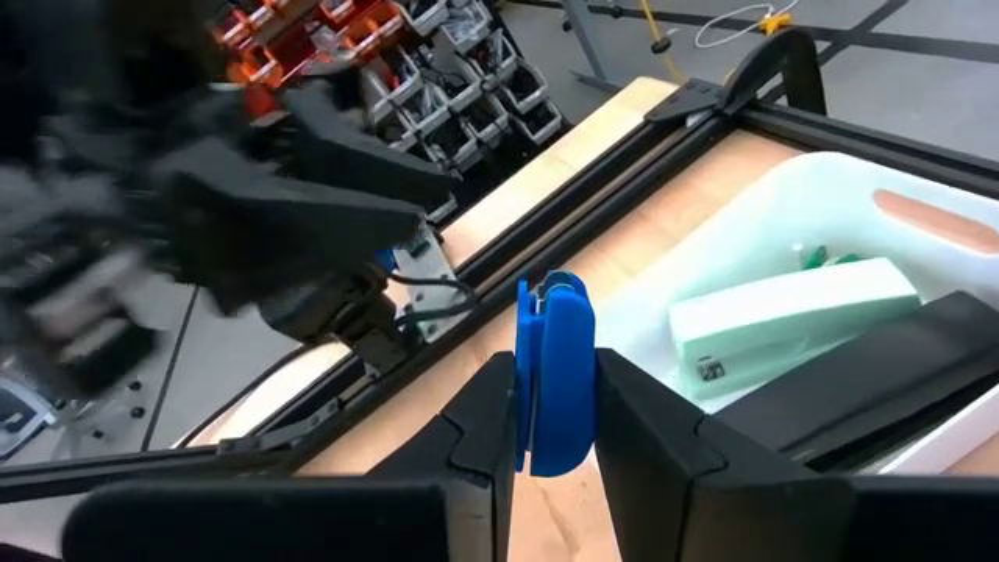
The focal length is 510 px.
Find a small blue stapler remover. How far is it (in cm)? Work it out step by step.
Pixel: (554, 375)
Edge pixels: (554, 272), (557, 475)
Size in pixels = sqrt((557 - 554)^2 + (475 - 272)^2) = 203 px
Physical size: about 3.9 cm
Distance from the camera = focal length * physical size / size in pixels = 510 * 3.9 / 203 = 9.8 cm
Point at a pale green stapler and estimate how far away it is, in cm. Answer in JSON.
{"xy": [790, 313], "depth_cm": 24.5}
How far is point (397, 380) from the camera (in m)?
0.44
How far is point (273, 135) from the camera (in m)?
0.21
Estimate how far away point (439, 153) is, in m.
2.00
